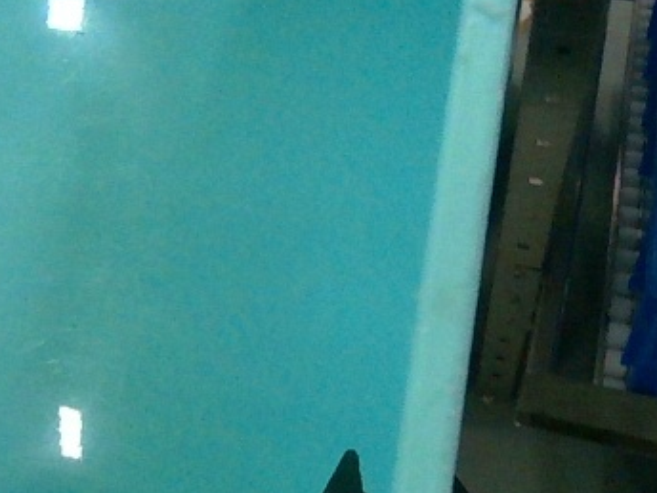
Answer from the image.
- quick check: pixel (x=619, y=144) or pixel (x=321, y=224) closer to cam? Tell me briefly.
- Depth-wise, of pixel (x=619, y=144) and pixel (x=321, y=224), the nearer is pixel (x=321, y=224).
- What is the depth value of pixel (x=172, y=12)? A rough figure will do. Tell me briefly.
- The depth at pixel (x=172, y=12) is 0.18 meters.
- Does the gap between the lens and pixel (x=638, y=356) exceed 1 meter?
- no
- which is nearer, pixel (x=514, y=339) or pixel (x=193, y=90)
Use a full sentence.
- Looking at pixel (x=514, y=339) and pixel (x=193, y=90), what sits nearer the lens is pixel (x=193, y=90).
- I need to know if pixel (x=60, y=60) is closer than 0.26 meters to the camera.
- yes
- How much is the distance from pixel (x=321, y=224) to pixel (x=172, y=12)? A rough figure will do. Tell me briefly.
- The 3D distance between pixel (x=321, y=224) and pixel (x=172, y=12) comes to 0.06 meters.
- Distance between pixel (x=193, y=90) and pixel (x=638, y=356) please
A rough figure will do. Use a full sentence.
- Measured in 3D, the distance from pixel (x=193, y=90) to pixel (x=638, y=356) is 0.63 meters.
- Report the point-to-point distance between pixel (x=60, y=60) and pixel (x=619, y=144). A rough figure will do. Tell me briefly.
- The 3D distance between pixel (x=60, y=60) and pixel (x=619, y=144) comes to 0.88 meters.
